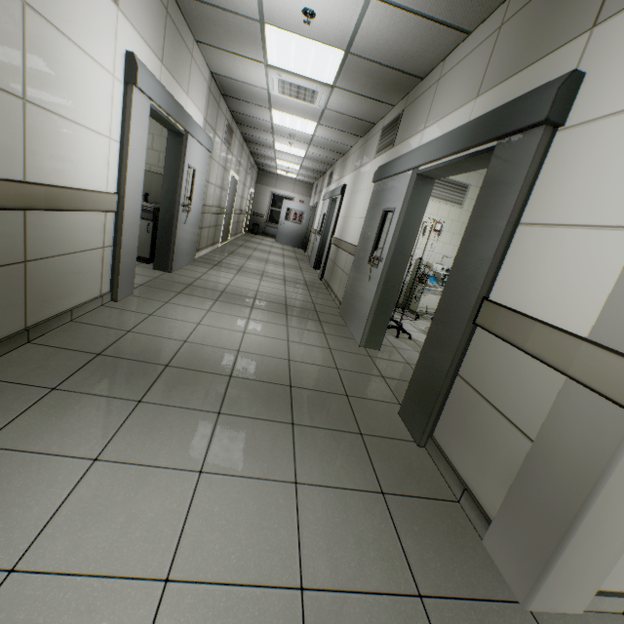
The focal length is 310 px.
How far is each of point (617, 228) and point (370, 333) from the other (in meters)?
2.76

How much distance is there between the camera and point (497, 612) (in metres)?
1.29

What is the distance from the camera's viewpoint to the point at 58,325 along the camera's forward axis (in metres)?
2.62

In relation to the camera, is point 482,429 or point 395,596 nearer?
point 395,596

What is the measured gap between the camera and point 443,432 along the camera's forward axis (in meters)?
2.12

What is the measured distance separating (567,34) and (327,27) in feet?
8.07

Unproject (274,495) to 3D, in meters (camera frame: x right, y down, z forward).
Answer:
(-0.19, 0.93, 1.57)

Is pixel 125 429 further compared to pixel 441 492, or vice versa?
pixel 441 492

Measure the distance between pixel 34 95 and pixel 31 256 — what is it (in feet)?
3.37

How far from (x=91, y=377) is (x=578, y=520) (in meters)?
2.70

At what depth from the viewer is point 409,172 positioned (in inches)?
136

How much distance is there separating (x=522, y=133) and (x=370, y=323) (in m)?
2.42

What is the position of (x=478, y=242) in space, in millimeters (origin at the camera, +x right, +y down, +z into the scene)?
(1090, -457, 2045)

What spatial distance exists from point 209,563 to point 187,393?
3.82 feet

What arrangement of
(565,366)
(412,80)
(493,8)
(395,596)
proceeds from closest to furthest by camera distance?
(395,596), (565,366), (493,8), (412,80)

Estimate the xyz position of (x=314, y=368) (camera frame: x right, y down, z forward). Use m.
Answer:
(0.02, 0.55, 3.07)

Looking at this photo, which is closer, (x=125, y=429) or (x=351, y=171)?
(x=125, y=429)

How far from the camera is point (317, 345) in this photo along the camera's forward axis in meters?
3.66

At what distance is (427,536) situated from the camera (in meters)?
1.56

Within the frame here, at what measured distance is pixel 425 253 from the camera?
6.83 m

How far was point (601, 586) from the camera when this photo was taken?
1380 mm

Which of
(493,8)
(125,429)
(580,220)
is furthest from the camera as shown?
(493,8)

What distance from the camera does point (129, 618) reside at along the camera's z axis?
3.29 feet
